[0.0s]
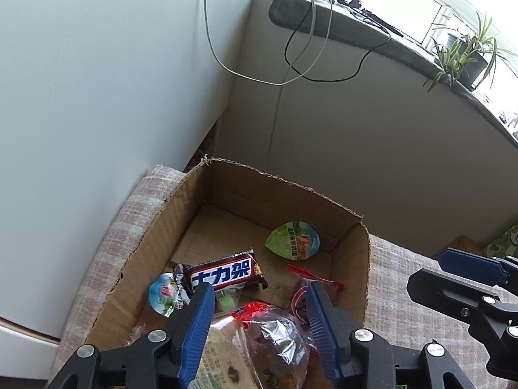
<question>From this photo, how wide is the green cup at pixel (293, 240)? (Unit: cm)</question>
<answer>Around 4.7 centimetres</answer>
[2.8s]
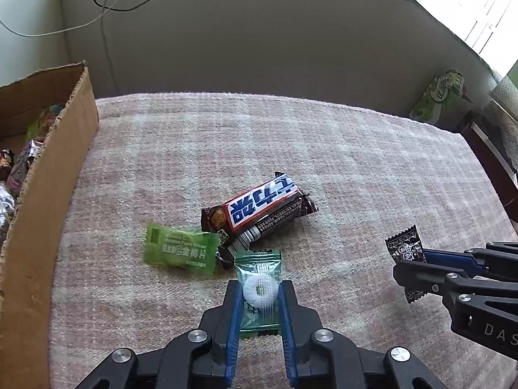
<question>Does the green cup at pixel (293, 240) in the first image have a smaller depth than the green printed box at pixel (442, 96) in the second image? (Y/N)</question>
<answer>Y</answer>
